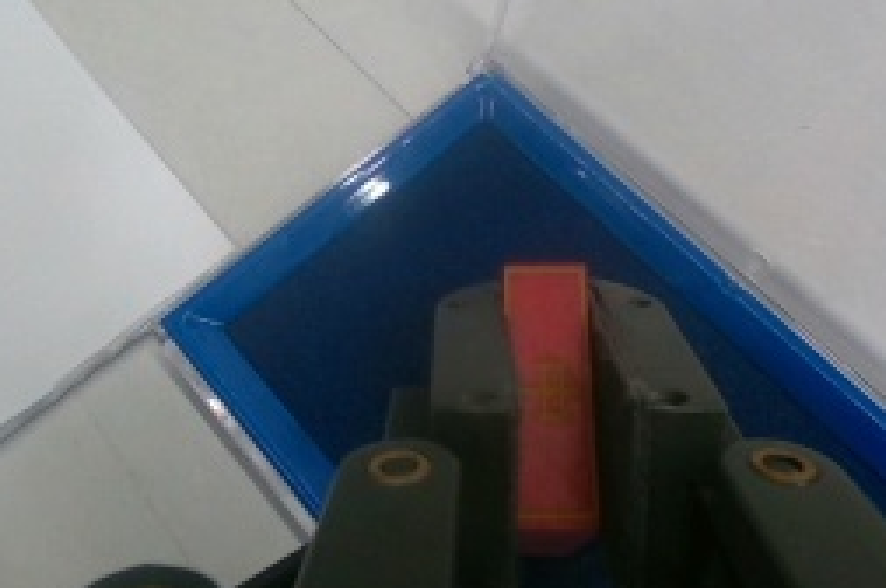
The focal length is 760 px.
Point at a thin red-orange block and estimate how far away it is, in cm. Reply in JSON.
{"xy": [544, 288], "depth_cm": 10.0}
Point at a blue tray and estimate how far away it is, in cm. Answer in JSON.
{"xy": [485, 194], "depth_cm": 14.6}
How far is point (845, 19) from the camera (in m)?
0.18
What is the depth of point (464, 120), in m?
0.15
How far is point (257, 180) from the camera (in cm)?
16.7
